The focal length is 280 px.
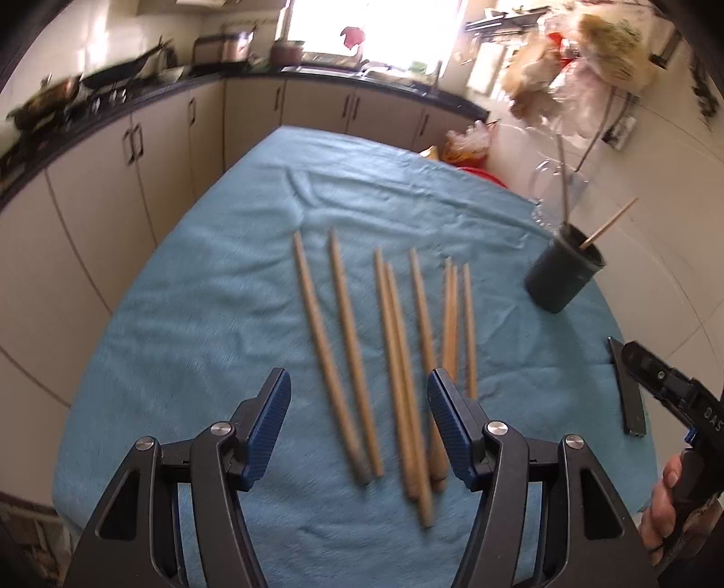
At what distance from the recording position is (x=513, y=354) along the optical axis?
245mm

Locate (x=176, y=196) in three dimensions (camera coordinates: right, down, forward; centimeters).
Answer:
(-85.9, -49.2, 103.0)

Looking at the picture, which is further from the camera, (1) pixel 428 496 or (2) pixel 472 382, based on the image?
(2) pixel 472 382

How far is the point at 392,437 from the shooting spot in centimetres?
17.2

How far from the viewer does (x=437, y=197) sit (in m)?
0.421

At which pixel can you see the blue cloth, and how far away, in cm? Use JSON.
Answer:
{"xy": [204, 317], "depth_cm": 19.5}

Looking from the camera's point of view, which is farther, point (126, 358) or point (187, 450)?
point (126, 358)

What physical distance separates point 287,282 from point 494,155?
1.266m

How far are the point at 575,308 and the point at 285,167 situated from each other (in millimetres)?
497

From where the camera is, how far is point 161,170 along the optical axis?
0.843 meters

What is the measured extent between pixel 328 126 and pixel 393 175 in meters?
1.122

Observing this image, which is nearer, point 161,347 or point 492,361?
point 161,347

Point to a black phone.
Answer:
(631, 394)

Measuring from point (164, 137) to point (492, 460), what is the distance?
51.03 inches

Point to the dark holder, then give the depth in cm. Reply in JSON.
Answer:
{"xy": [564, 281], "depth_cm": 27.2}

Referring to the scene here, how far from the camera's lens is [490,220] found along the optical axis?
423mm

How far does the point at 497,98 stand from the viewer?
101.5 centimetres

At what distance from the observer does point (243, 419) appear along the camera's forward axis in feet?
0.260

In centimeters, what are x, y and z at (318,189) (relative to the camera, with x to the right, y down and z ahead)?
(-5.6, -15.2, 35.3)

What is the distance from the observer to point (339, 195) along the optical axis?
1.162 feet
